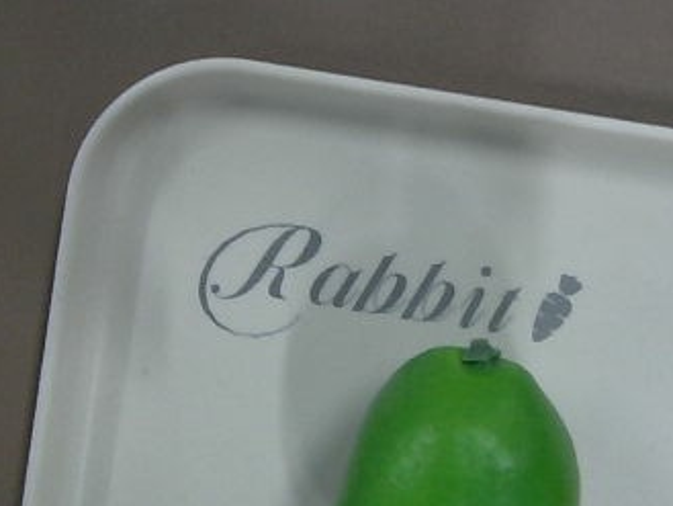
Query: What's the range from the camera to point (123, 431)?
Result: 9.0 in from the camera.
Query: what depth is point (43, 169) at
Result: About 8.9 in.
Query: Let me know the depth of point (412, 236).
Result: 8.6 in or so.
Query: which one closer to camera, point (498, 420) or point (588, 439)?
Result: Closer: point (498, 420)
